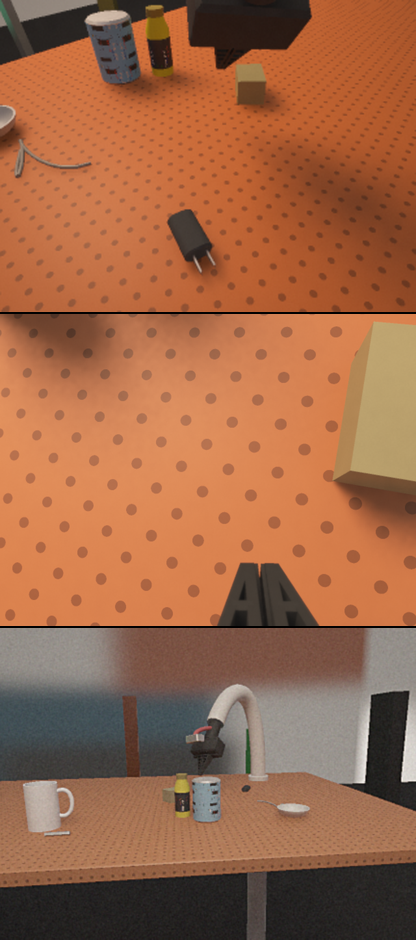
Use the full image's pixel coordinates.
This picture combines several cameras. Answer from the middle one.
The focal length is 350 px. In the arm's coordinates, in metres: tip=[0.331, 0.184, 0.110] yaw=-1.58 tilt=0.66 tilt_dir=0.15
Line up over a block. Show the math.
Block: pixel (381, 413)
Where the gripper would land, going straight down: (263, 548)
Error right in the image ≈ 0.047 m
Error up in the image ≈ 0.058 m
Image right, in the arm's axes = (cos(yaw), sin(yaw)) = (cos(-1.58), sin(-1.58)) = (-0.009, -1.000)
Image up, in the arm's axes = (-sin(yaw), cos(yaw)) = (1.000, -0.009)
Move = error right × image right + error up × image up = 0.047 × (-0.009, -1.000) + 0.058 × (1.000, -0.009) = (0.058, -0.048) m
Target = tip + move = (0.331, 0.184) + (0.058, -0.048) = (0.389, 0.136) m
Distance to move = √(0.058² + (-0.048)²) = 0.075 m
Lined up before moving (within 0.02 m)? 0.075 ≥ 0.02, so no
